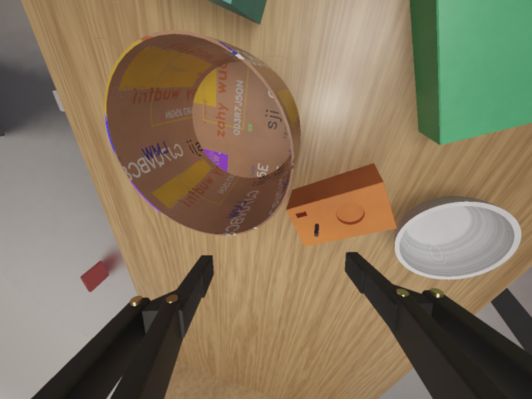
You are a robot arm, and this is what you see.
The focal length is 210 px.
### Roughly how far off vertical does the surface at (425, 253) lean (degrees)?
31 deg

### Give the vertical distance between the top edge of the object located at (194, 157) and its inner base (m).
0.102 m

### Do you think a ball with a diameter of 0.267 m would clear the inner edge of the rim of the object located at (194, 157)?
no

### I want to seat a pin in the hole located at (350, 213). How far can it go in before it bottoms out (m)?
0.005 m

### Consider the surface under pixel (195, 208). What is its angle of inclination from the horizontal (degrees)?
88 deg

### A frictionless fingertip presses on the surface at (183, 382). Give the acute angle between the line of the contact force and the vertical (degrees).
90 deg

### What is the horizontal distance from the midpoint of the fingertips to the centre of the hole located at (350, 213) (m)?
0.056 m

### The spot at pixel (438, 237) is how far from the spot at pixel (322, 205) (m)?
0.152 m

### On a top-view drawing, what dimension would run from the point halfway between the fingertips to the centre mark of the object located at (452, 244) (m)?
0.161 m

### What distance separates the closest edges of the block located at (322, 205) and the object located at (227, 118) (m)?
0.026 m

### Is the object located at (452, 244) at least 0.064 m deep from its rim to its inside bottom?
no

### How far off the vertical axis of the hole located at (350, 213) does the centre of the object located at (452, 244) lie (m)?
0.105 m

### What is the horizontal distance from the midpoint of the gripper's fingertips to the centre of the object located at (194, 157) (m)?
0.089 m

